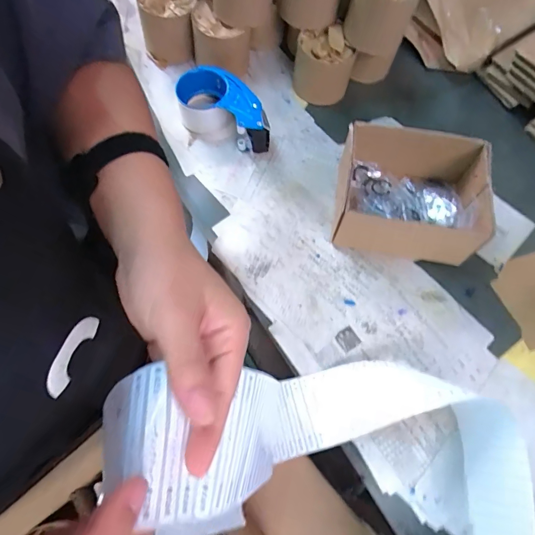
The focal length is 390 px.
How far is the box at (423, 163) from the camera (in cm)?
53.7
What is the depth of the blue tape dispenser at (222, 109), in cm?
59.7
